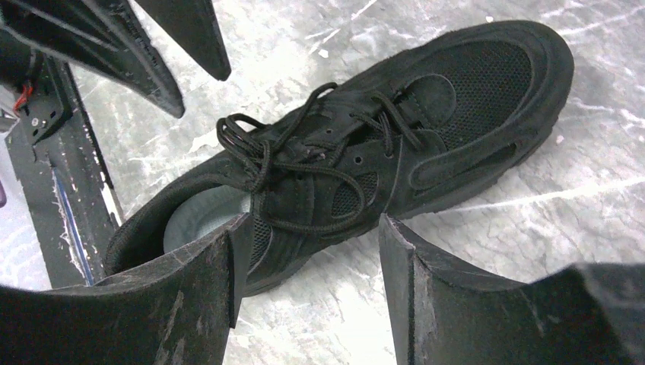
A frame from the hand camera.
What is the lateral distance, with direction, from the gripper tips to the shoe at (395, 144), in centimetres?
Right 3.9 cm.
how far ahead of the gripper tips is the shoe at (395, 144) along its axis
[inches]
1.5 in.
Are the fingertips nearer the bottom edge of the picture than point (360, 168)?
Yes.
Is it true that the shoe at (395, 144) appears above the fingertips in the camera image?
Yes.
